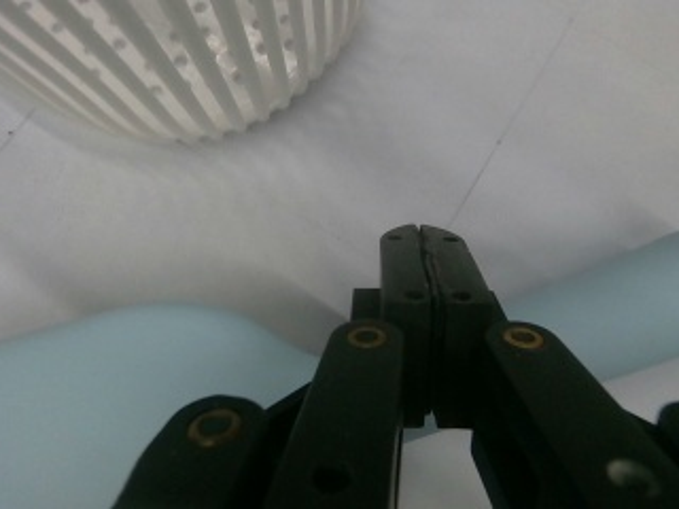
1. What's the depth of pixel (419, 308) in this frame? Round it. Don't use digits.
Eight centimetres
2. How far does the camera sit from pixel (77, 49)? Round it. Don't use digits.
Eight centimetres
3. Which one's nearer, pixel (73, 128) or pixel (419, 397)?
Pixel (419, 397)
